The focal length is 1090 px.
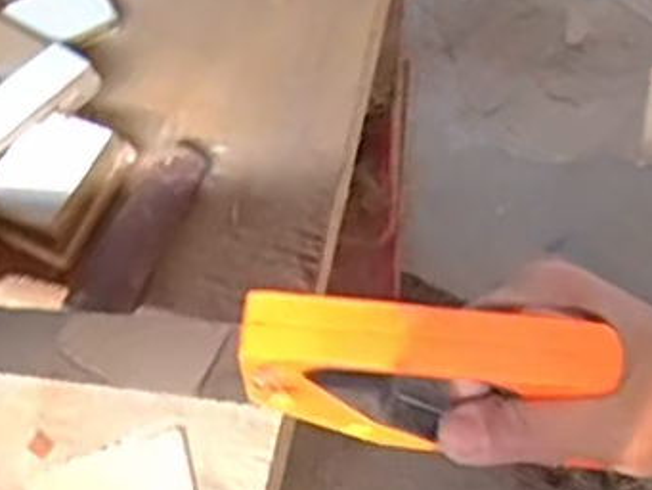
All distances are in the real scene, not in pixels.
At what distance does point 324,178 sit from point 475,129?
3.020 feet

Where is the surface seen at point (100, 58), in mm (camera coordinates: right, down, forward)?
(-122, -101, 584)

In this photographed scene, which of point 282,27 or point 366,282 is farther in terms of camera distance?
point 366,282

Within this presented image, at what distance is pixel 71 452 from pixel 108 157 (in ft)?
0.46

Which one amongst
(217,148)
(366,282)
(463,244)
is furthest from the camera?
(463,244)

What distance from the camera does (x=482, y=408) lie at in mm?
363

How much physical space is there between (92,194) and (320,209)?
4.42 inches

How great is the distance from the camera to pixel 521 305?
36.8 cm

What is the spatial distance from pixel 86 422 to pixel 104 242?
85mm

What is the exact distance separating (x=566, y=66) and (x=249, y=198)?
3.538ft

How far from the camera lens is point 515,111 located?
1.48 meters

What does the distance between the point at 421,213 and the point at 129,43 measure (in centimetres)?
81.7

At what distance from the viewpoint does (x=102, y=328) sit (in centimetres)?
50.4

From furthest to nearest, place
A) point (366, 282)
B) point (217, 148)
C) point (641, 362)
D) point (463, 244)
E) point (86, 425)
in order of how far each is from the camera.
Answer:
point (463, 244), point (366, 282), point (217, 148), point (86, 425), point (641, 362)

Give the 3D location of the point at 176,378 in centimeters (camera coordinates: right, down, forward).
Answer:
(-6.7, 6.0, 49.9)

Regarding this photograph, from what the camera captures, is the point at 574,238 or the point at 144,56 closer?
the point at 144,56

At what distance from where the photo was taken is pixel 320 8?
1.981 ft

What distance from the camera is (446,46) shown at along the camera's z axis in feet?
5.03

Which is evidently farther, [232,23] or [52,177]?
[232,23]

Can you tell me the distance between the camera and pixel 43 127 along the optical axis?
20.89 inches

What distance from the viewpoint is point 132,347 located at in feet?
1.65

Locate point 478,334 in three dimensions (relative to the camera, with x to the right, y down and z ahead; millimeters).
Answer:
(49, 28, 355)

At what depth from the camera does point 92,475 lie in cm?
49.1
